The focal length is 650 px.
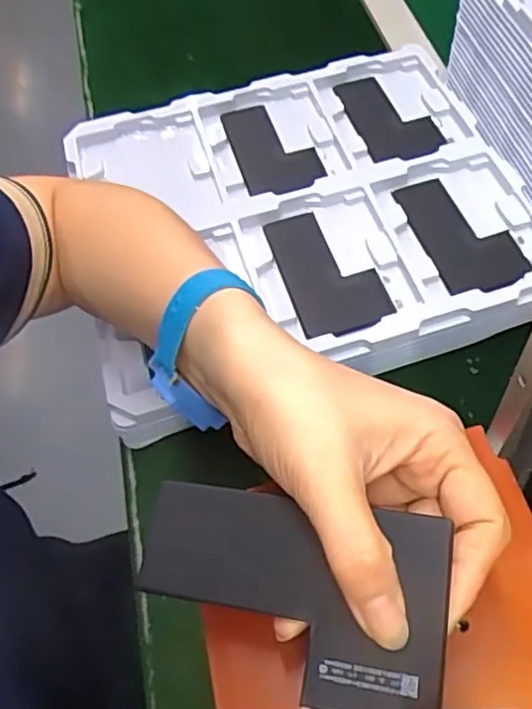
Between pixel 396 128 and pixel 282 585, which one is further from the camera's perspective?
pixel 396 128

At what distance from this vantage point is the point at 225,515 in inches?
9.41

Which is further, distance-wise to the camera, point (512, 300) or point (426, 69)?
point (426, 69)

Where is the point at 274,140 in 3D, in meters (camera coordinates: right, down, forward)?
(0.007, -0.173, 0.517)

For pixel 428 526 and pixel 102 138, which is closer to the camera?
pixel 428 526

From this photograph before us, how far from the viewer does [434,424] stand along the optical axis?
0.228 meters

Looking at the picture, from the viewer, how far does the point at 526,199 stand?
0.452m

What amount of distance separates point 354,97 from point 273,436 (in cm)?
40.8

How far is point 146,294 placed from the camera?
13.85 inches

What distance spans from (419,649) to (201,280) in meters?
0.168

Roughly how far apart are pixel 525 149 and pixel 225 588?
37.7cm

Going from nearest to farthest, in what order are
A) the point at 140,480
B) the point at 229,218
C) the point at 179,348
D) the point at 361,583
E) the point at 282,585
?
the point at 361,583, the point at 282,585, the point at 179,348, the point at 140,480, the point at 229,218

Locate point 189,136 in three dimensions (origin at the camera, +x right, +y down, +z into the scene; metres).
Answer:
(-0.063, -0.180, 0.532)

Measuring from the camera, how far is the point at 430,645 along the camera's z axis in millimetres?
203

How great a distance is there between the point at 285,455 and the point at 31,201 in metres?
0.228

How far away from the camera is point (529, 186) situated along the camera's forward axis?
45.2 centimetres

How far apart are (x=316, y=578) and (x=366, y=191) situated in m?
0.326

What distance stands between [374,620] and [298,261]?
29.0 cm

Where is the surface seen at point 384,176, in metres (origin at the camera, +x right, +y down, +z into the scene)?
(0.089, -0.134, 0.478)

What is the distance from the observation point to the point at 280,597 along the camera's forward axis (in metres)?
0.222

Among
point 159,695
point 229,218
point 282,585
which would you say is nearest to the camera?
point 282,585

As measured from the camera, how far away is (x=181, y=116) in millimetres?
539

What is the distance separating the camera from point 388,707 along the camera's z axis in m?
0.201
